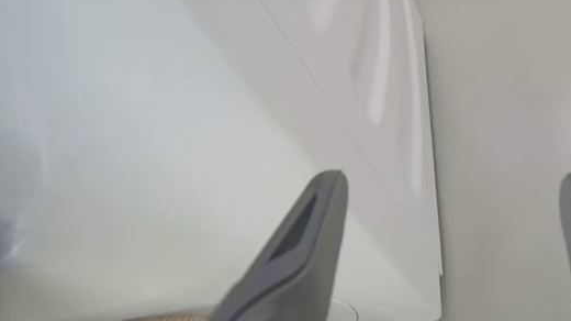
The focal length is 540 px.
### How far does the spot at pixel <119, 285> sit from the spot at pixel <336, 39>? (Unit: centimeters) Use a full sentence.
In the real scene, the spot at pixel <336, 39> and the spot at pixel <119, 285> are separated by 22.7cm, point to point.

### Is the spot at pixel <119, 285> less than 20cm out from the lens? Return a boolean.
false

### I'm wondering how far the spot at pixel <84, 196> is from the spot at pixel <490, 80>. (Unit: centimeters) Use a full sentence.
The straight-line distance between the spot at pixel <490, 80> and the spot at pixel <84, 196> is 46.8cm.

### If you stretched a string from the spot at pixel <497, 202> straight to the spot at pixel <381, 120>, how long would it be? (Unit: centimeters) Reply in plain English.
Straight-line distance, the spot at pixel <497, 202> to the spot at pixel <381, 120>: 17.3cm.

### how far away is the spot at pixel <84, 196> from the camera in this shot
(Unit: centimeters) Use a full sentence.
The spot at pixel <84, 196> lies at roughly 34.0cm from the camera.

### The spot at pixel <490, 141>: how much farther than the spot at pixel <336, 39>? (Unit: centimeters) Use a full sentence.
From the camera, the spot at pixel <490, 141> is more distant than the spot at pixel <336, 39> by 18.5cm.

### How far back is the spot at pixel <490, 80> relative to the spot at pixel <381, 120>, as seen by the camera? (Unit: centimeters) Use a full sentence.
The offset in depth of the spot at pixel <490, 80> relative to the spot at pixel <381, 120> is 19.7cm.

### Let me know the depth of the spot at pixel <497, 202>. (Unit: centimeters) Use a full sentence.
The distance from the camera to the spot at pixel <497, 202> is 50.9cm.

